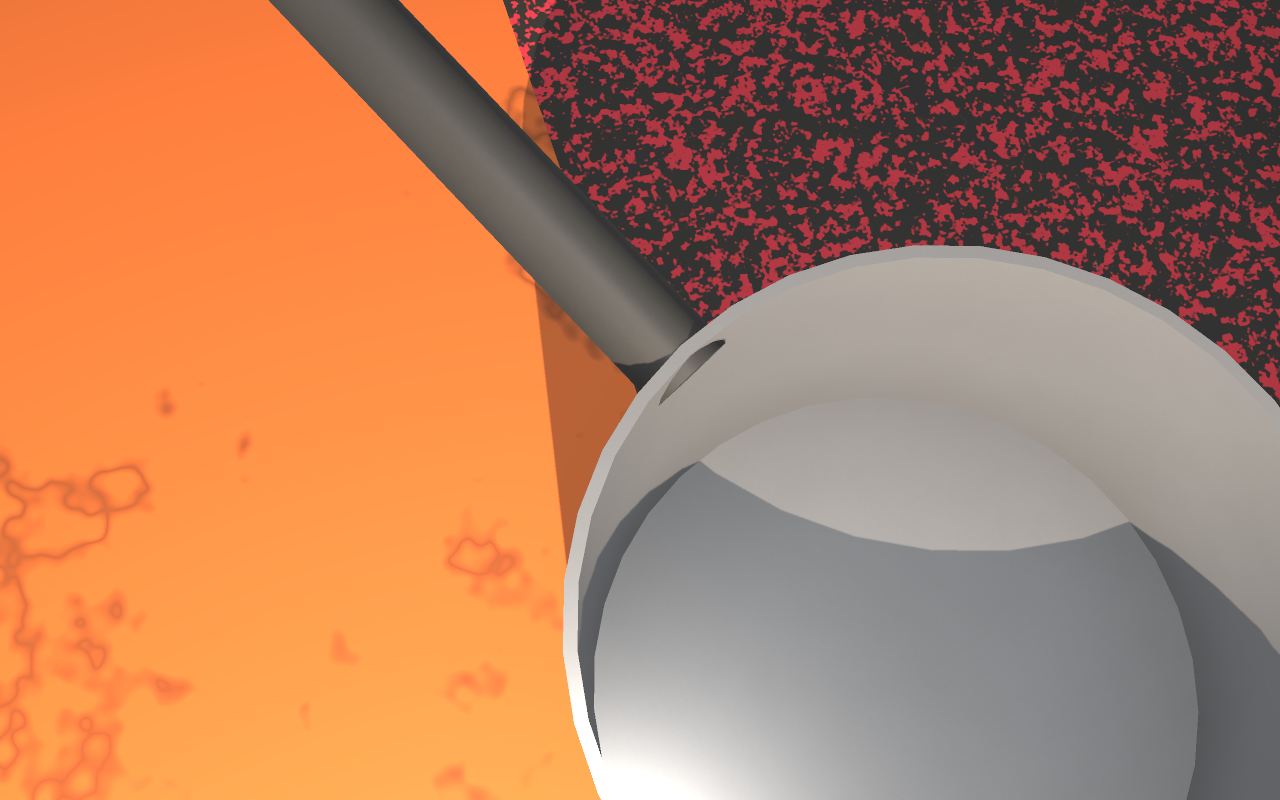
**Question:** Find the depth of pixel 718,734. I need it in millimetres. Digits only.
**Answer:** 410

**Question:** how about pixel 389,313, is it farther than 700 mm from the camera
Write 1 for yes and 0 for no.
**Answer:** 0

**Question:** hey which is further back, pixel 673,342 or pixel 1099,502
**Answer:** pixel 1099,502

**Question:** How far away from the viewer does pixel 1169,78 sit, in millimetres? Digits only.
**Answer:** 479

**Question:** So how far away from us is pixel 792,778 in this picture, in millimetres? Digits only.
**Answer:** 407

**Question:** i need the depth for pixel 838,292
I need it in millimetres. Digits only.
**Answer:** 365

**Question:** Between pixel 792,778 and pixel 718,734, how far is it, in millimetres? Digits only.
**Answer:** 22

